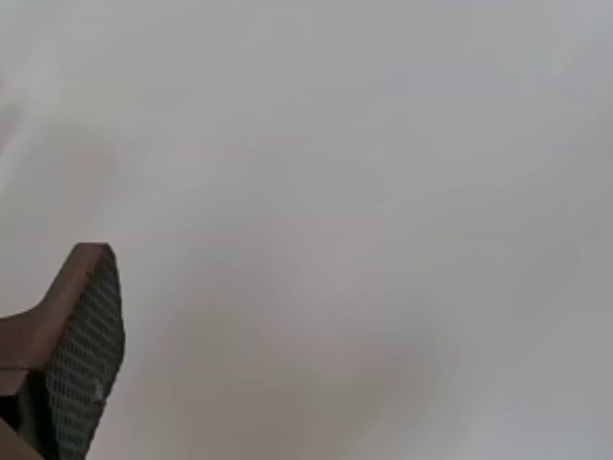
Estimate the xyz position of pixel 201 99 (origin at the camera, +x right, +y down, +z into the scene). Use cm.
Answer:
(-5.2, -6.5, 45.3)

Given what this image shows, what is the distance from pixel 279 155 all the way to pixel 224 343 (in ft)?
0.314

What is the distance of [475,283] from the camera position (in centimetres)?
44.5

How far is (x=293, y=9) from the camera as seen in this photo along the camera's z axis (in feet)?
1.526

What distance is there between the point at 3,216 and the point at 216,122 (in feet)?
0.365

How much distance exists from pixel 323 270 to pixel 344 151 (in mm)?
61

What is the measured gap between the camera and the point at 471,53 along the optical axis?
468mm

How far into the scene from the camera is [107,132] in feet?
1.468

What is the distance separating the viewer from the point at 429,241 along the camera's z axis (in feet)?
1.466

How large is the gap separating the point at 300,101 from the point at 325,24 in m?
0.044

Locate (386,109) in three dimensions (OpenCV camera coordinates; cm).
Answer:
(4.0, -6.1, 45.9)

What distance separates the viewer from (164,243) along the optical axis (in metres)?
0.440

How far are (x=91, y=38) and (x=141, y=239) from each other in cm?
10.4

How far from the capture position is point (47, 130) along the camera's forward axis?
446mm

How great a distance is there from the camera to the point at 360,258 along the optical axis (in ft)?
1.455

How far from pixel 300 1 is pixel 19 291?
0.200 m

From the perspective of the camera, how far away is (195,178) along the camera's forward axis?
446mm

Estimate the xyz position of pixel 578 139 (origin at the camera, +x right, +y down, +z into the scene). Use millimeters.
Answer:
(140, -47, 462)
